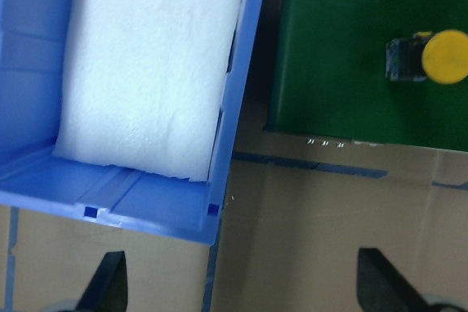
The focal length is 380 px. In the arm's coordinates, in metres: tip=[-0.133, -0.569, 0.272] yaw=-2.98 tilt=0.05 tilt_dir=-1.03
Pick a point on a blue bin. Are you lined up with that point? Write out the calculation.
Blue bin: at (15, 171)
Going straight down, the gripper lands at: (230, 185)
Offset right in the image ~ -0.192 m
Offset up in the image ~ 0.004 m
Image right, in the arm's axes = (cos(yaw), sin(yaw)) = (cos(-2.98), sin(-2.98)) = (-0.987, -0.161)
Image up, in the arm's axes = (-sin(yaw), cos(yaw)) = (0.161, -0.987)
Move = offset right * image right + offset up * image up = -0.192 * (-0.987, -0.161) + 0.004 * (0.161, -0.987) = (0.190, 0.027) m
New position = tip + move = (-0.133, -0.569) + (0.190, 0.027) = (0.057, -0.542) m
Distance to move = sqrt(0.190**2 + 0.027**2) = 0.192 m
Lined up (within 0.02 m)? 0.192 >= 0.02, so no
